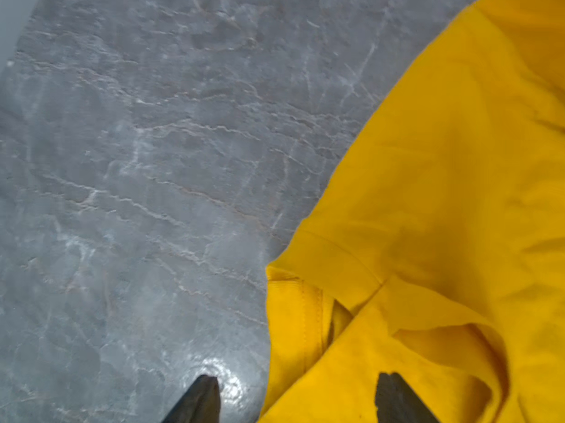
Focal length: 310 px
Moving straight along its axis, the tool tip reaches the level of the yellow t-shirt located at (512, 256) after 0.054 meters.
In this image, the yellow t-shirt sits on the gripper's right.
